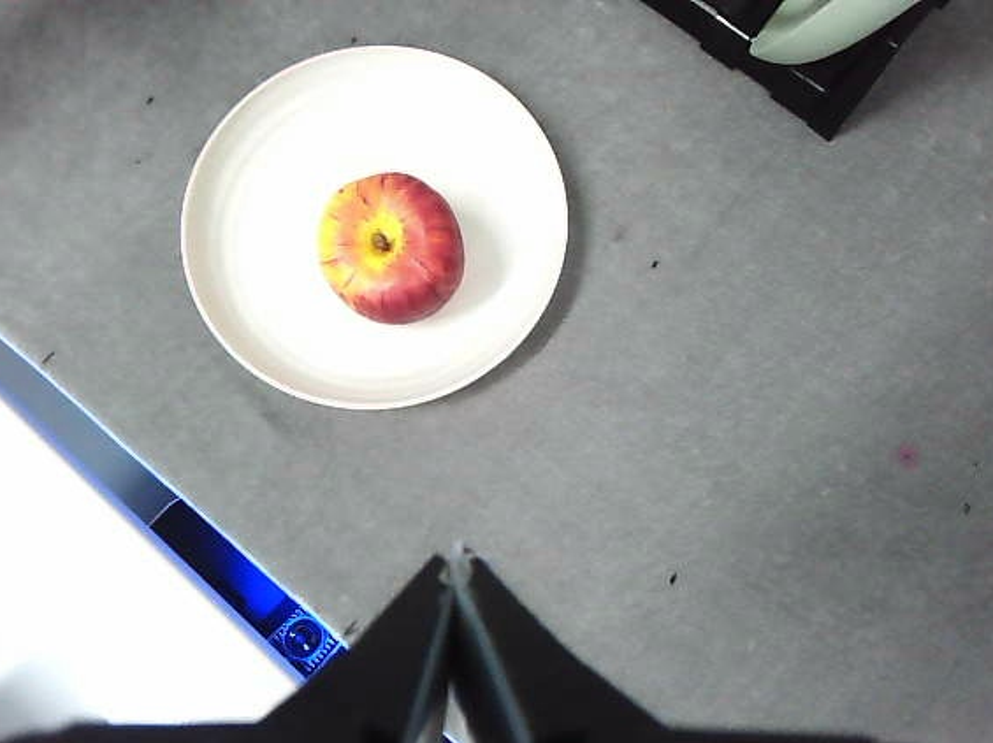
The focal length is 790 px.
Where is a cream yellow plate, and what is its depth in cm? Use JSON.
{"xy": [266, 283], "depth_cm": 42.3}
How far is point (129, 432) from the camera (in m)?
0.414
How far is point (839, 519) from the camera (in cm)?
39.3
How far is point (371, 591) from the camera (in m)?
0.396
